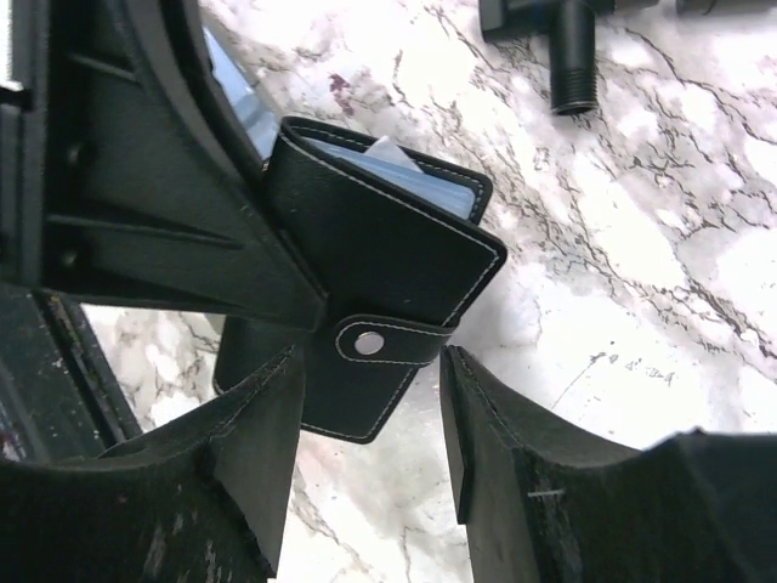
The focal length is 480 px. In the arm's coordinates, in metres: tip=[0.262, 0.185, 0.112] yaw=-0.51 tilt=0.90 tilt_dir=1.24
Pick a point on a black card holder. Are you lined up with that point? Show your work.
Black card holder: pixel (401, 266)
Spot straight below the gripper: (383, 353)
Gap right in the picture ≈ 0.009 m
Gap up in the picture ≈ 0.028 m
Picture right, in the arm's axes = (cos(yaw), sin(yaw)) = (cos(-0.51), sin(-0.51)) = (0.873, -0.488)
Picture up, in the arm's axes = (-sin(yaw), cos(yaw)) = (0.488, 0.873)
Move = gap right · picture right + gap up · picture up = 0.009 · (0.873, -0.488) + 0.028 · (0.488, 0.873) = (0.022, 0.020) m
New position = tip + move = (0.262, 0.185) + (0.022, 0.020) = (0.284, 0.205) m
Length of the move = √(0.022² + 0.020²) = 0.030 m
Lined up (within 0.02 m)? 0.030 ≥ 0.02, so no
